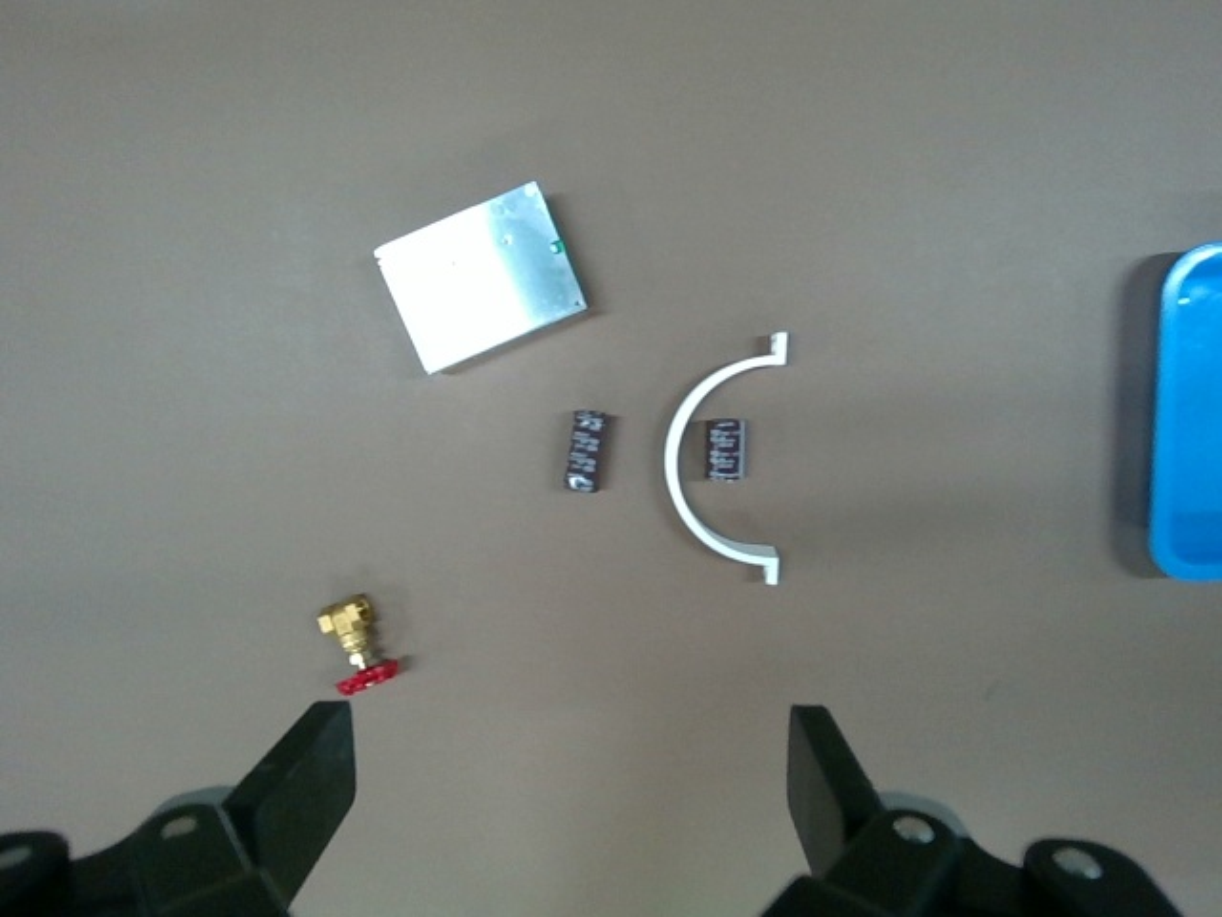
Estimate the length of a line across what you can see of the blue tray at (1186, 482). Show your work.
Real span: about 25.1 cm
Edge pixels: (1185, 255), (1185, 577)
Apparent span = 577 - 255 = 322 px
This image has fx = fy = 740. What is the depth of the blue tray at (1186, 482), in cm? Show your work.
Depth = focal length * real span / apparent span = 740 * 25.1 / 322 = 57.7 cm
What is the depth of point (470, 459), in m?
0.604
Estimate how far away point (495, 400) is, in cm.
59.7
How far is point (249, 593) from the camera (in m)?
0.619
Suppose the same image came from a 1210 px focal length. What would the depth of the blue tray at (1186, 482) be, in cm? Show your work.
Depth = focal length * real span / apparent span = 1210 * 25.1 / 322 = 94.3 cm
